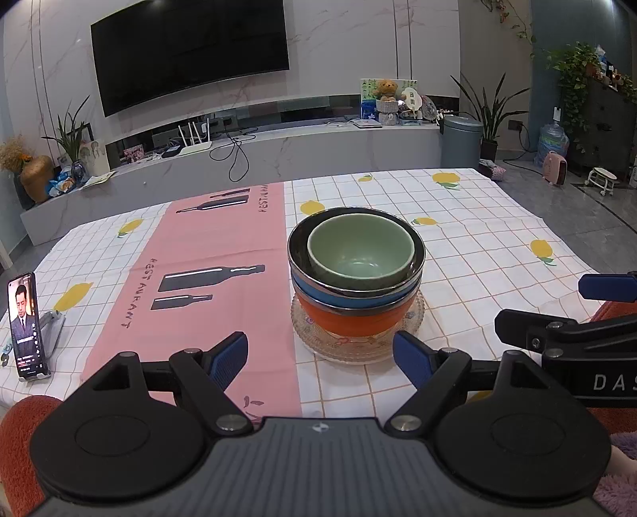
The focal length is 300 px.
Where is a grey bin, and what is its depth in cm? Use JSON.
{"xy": [461, 133], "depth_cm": 144.3}
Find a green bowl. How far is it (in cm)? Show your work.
Location: (363, 252)
Edges: (308, 251), (414, 251)
Apparent span = 414 − 308 = 106 px
Physical span ≈ 9.8 cm
Depth = focal length × physical span / apparent span = 300 × 9.8 / 106 = 27.7 cm
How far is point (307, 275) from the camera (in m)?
0.243
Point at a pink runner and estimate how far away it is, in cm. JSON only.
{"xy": [244, 234], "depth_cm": 53.2}
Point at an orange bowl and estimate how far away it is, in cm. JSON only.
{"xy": [343, 325], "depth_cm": 26.0}
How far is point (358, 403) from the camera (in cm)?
26.7
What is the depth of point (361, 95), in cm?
168.1
